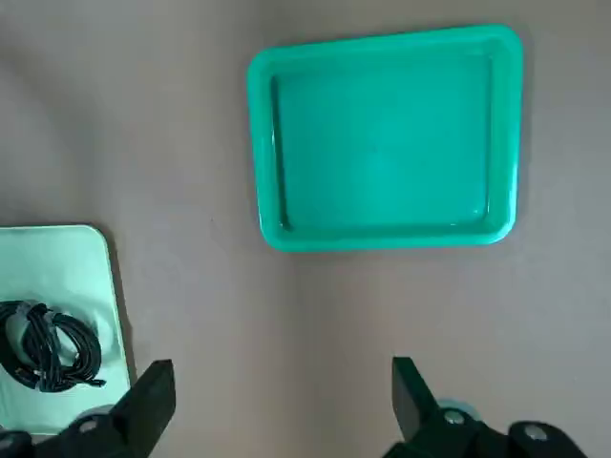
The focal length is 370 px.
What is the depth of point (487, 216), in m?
0.50
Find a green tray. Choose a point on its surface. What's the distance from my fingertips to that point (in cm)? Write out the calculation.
Where the fingertips would meet: pixel (286, 360), depth ~ 15.6 cm
Green tray: pixel (387, 135), depth ~ 49.4 cm
Ahead = object depth - fingertip depth = 49.4 - 15.6 = 33.8 cm
Right of the fingertips ~ 11.6 cm
Down from the fingertips ~ -18.1 cm
Straight-line distance = sqrt(ahead**2 + right**2 + down**2) = sqrt(33.8**2 + 11.6**2 + (-18.1)**2) = 40.1 cm
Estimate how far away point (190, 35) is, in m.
0.50
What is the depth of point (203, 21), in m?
0.49
